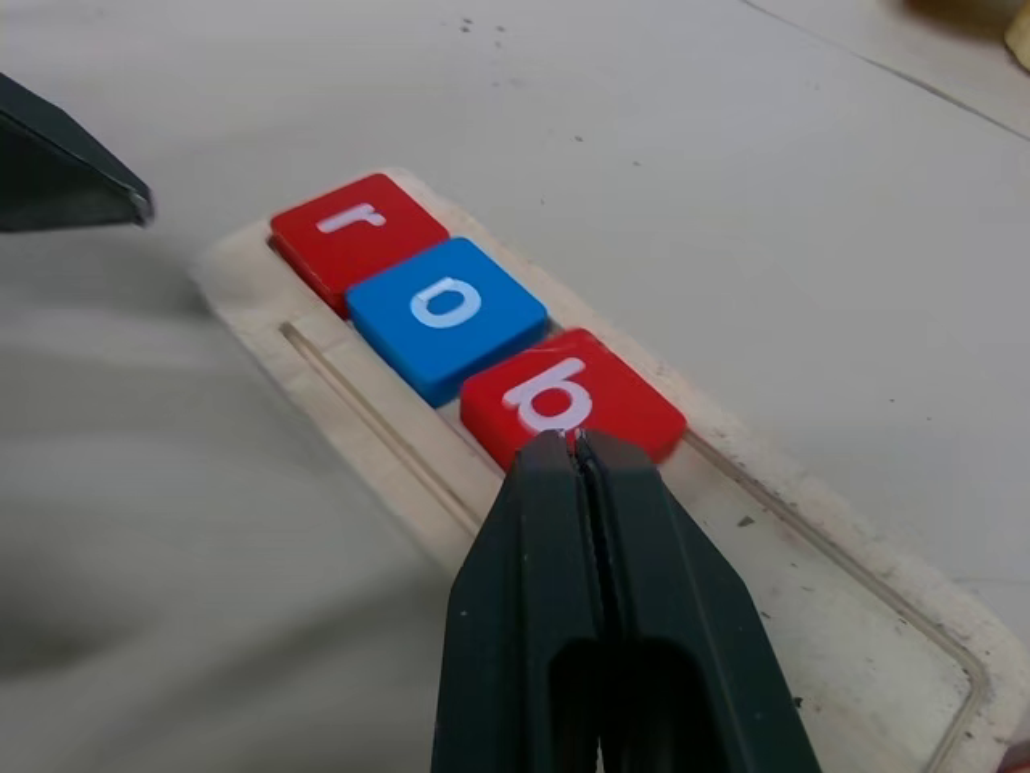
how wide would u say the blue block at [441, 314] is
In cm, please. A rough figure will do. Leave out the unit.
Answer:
3
